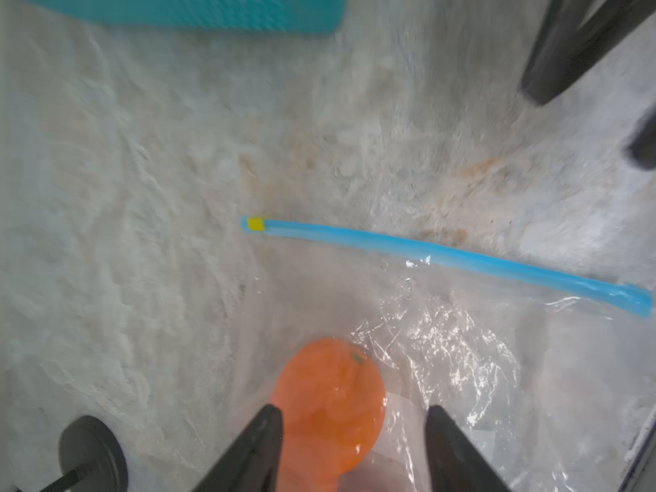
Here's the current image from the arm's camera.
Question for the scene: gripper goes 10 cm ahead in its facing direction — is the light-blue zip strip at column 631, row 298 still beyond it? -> no
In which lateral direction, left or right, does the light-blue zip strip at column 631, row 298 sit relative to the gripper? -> right
